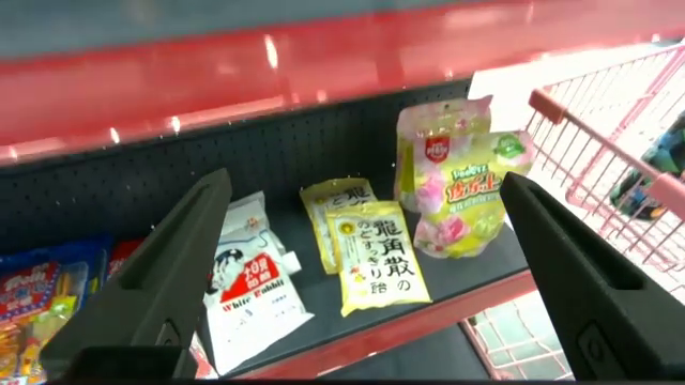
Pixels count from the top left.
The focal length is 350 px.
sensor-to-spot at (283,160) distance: 613 mm
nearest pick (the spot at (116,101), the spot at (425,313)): The spot at (116,101)
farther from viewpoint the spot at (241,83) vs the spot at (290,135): The spot at (290,135)
